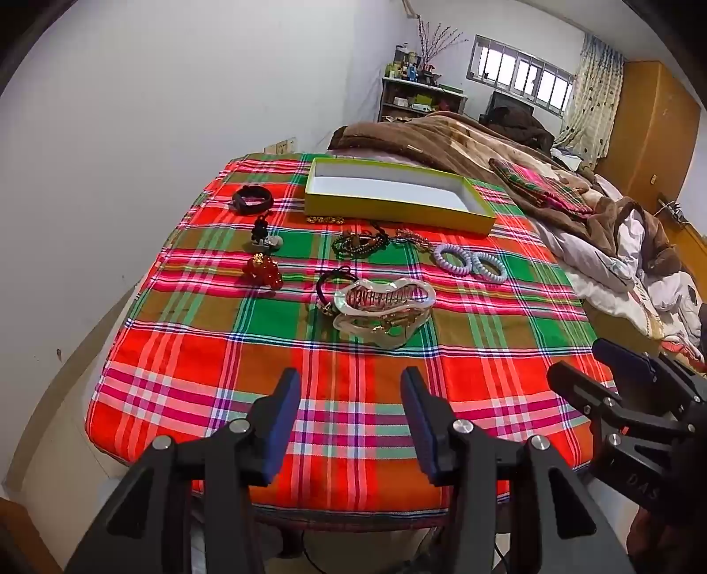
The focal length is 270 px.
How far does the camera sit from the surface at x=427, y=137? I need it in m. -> Close to 0.686 metres.
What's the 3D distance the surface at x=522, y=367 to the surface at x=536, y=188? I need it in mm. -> Approximately 678 millimetres.
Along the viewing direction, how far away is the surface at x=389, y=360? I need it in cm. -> 21.5 centimetres or so.
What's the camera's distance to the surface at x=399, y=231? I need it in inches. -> I'd say 13.2 inches.
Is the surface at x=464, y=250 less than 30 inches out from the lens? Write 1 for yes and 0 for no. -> 1
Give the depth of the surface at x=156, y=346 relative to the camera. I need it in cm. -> About 19.5 centimetres from the camera.
